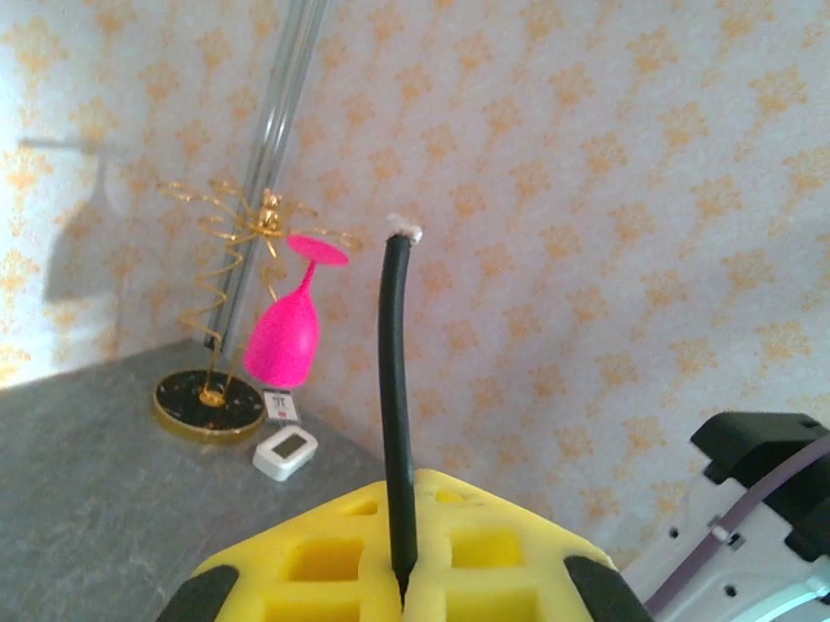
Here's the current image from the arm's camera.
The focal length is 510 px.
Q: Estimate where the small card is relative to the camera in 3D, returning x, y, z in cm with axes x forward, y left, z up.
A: (79.2, 19.9, -15.0)
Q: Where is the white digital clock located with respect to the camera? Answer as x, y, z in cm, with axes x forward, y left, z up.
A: (68.2, 16.8, -18.9)
